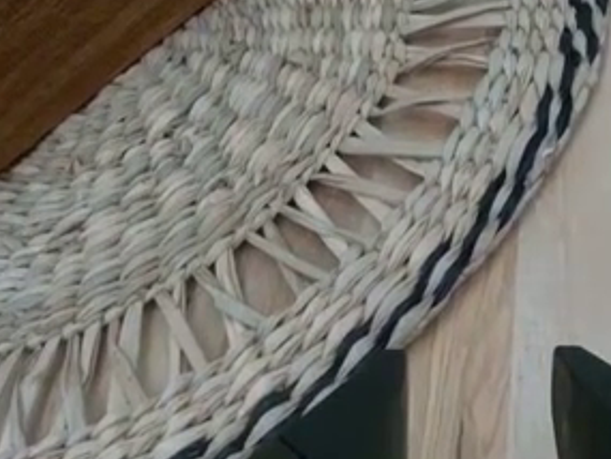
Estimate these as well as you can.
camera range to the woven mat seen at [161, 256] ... 21.2 centimeters
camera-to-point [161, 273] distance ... 20.7 centimeters
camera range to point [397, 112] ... 20.8 centimeters
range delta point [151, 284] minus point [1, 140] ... -5.5 centimeters
